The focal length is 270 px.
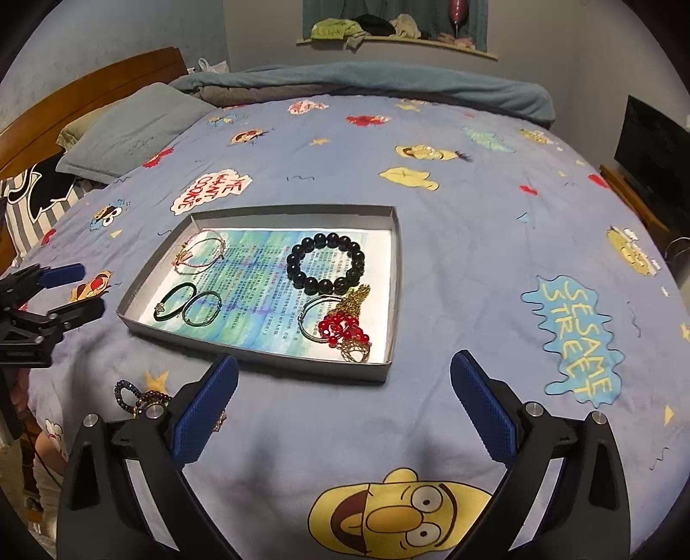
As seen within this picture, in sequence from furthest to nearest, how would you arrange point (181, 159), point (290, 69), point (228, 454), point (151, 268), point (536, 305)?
point (290, 69)
point (181, 159)
point (151, 268)
point (536, 305)
point (228, 454)

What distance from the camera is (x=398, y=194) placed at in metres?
0.368

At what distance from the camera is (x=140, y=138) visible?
0.631 meters

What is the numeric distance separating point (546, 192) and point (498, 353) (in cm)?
38.6

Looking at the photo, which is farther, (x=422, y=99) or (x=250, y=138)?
(x=422, y=99)

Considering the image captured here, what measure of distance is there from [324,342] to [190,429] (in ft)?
0.527

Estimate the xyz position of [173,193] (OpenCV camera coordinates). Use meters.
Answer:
(-0.354, -0.188, 0.453)

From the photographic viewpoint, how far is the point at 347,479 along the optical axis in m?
0.148

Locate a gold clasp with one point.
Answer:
[139,407]

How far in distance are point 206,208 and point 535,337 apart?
49.1 cm

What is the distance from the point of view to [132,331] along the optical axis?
23.5 cm

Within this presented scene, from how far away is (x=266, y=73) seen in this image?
0.907 meters

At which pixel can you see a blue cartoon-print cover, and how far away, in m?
(496,241), 0.288 m

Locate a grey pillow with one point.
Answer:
[130,134]

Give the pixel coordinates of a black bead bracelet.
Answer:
(326, 269)

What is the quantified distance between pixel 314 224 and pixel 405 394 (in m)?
0.224

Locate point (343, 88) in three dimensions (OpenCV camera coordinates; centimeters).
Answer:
(0.8, -82.1, 90.2)

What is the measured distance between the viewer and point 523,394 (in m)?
0.169

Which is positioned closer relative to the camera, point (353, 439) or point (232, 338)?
point (353, 439)

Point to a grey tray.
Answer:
(395,276)

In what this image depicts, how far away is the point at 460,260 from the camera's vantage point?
0.889ft

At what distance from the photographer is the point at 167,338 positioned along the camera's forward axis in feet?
0.699
